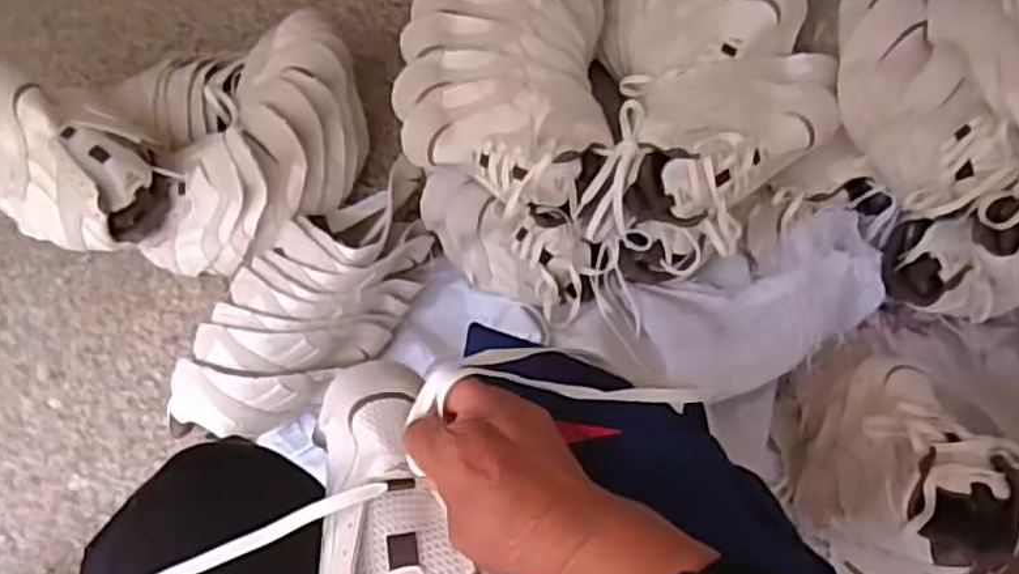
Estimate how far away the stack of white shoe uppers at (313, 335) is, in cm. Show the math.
Opposite edges: (171, 428), (429, 235)
Actual span ≈ 35.6 cm
Apparent span = √((429 - 171)² + (428 - 235)²) = 322 px
Focal length ≈ 800 px
Depth = focal length × actual span / apparent span = 800 × 35.6 / 322 = 88.4 cm
